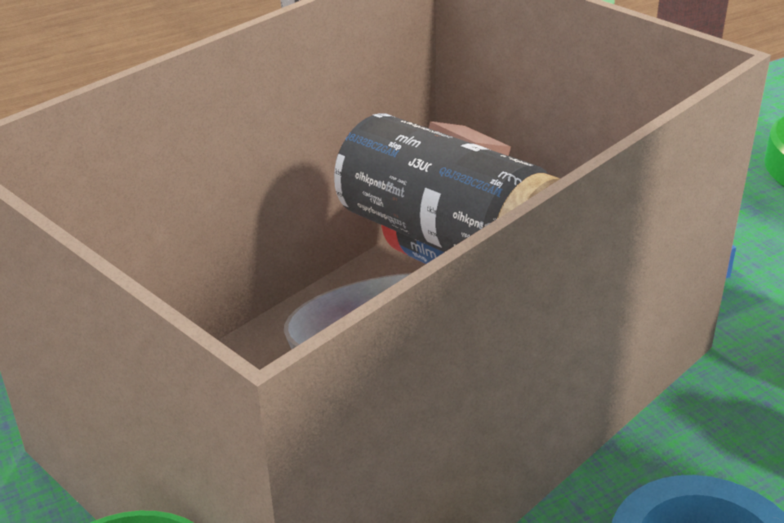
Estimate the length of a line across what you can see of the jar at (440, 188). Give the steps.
Physical size ≈ 6.4 cm
Edges: (422, 242), (457, 139)
Size in pixels = √((457 - 422)² + (242 - 139)²) = 109 px
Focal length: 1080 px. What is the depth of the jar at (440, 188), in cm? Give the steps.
Depth = focal length · physical size / size in pixels = 1080 · 6.4 / 109 = 63.4 cm
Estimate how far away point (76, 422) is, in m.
0.581
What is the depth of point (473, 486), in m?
0.568
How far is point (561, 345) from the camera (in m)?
0.575
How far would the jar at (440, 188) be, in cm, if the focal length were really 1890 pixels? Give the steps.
Depth = focal length · physical size / size in pixels = 1890 · 6.4 / 109 = 111.0 cm
